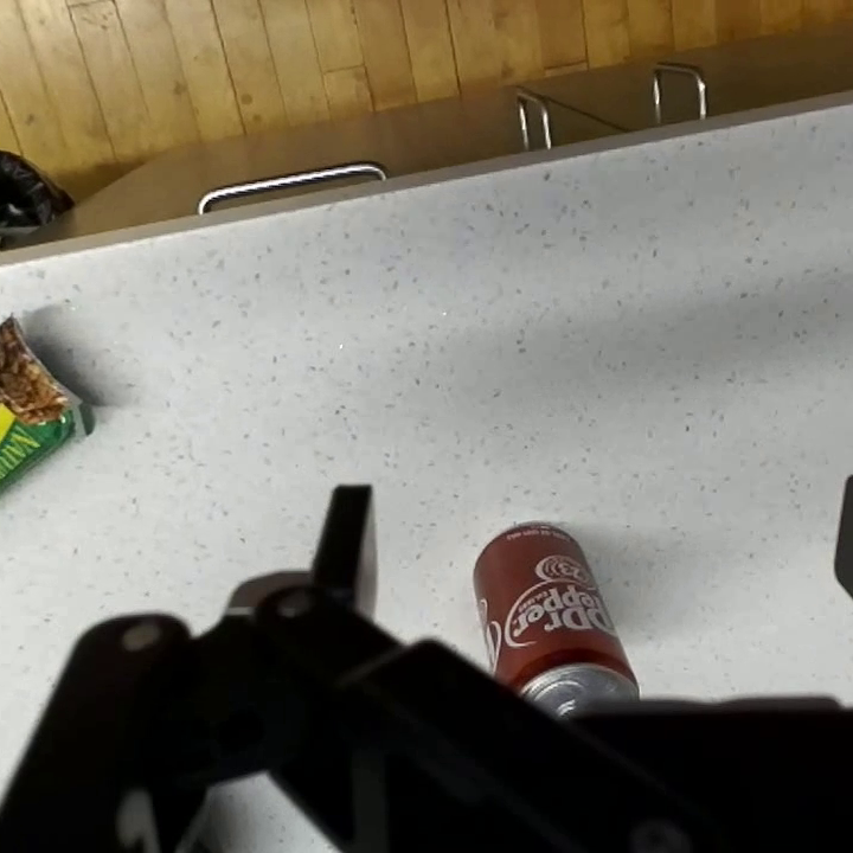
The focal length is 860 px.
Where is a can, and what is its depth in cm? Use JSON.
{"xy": [550, 605], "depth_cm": 36.1}
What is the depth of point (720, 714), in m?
0.093
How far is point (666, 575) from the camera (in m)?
0.443
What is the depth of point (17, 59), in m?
1.086
